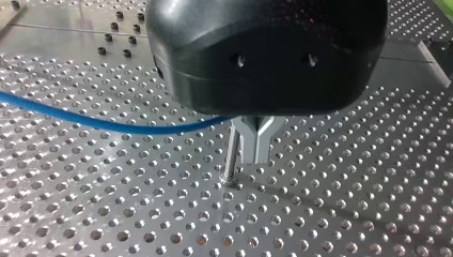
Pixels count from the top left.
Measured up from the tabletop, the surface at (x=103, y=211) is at 0.000 m.
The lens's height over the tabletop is 0.243 m.
